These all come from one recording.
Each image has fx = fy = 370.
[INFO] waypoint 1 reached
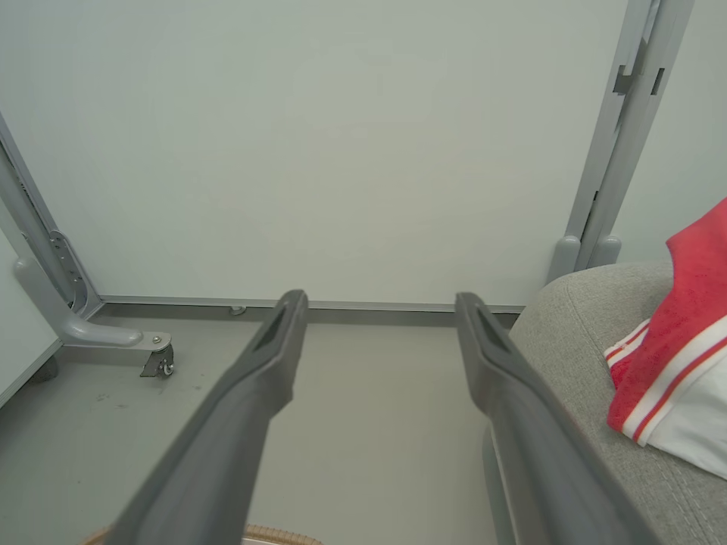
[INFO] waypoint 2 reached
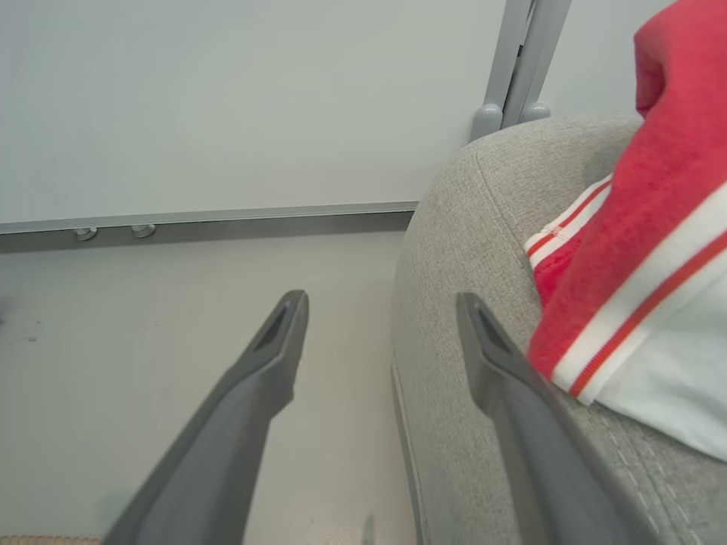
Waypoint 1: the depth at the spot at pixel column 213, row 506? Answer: 5.7 centimeters
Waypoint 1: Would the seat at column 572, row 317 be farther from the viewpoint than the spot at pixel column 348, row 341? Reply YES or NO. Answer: NO
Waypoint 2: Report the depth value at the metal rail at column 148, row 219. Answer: 58.2 centimeters
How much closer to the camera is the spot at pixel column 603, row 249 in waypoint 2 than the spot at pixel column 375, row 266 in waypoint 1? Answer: 58.3 centimeters
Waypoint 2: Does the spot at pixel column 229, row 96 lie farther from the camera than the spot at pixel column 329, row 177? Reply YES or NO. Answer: NO
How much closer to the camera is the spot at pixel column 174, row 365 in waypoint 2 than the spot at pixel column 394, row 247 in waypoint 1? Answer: 18.3 centimeters
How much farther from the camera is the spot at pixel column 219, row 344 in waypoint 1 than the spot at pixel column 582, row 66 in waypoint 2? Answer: 30.7 centimeters
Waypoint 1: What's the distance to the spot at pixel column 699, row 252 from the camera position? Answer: 22.6 centimeters
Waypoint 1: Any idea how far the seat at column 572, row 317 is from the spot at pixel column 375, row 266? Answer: 39.9 centimeters
